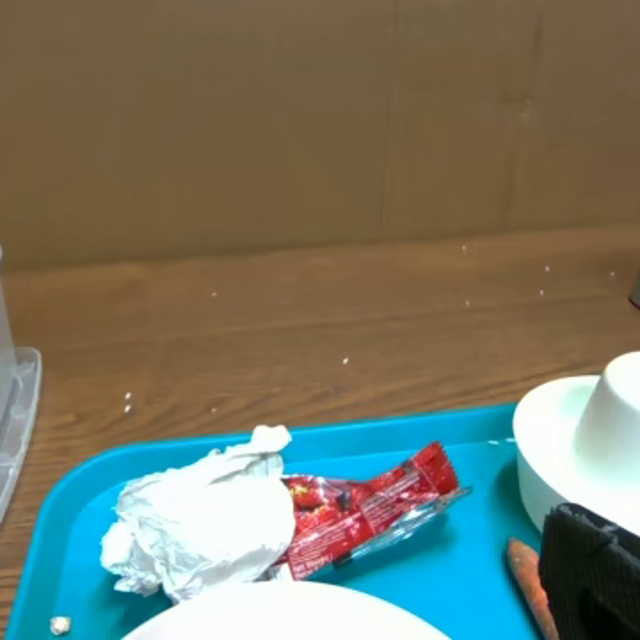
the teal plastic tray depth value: 10.7 inches
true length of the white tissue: 3.5 inches
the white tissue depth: 9.9 inches
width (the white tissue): 2.2 inches
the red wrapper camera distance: 11.0 inches
